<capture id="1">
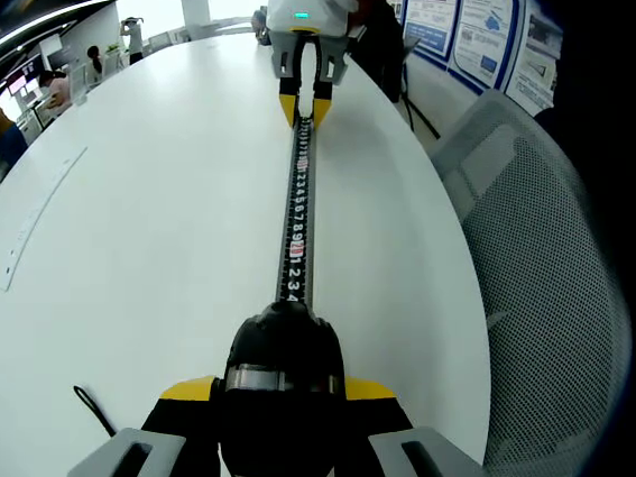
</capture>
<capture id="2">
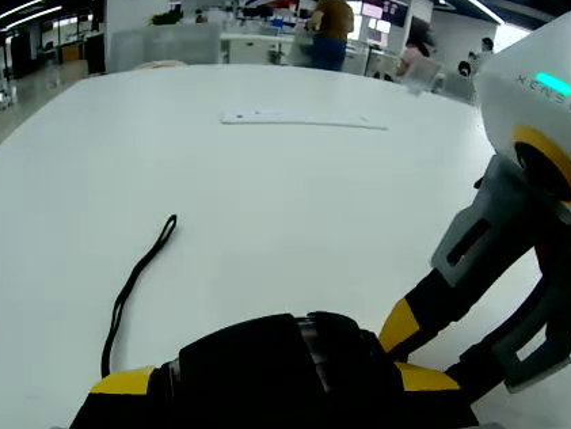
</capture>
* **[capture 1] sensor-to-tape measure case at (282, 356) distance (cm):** 7
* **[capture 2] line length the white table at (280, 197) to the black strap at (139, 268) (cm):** 15
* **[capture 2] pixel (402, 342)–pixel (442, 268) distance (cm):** 4
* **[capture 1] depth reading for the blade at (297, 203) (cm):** 20
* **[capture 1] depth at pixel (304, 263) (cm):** 17
